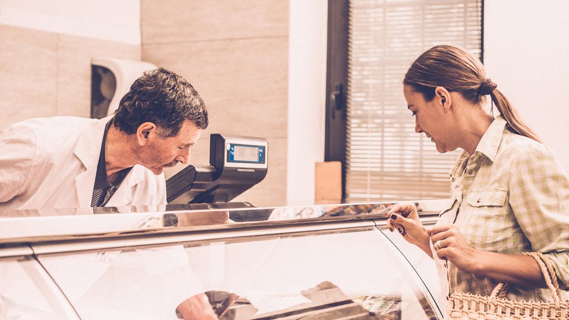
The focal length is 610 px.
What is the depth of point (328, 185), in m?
3.89
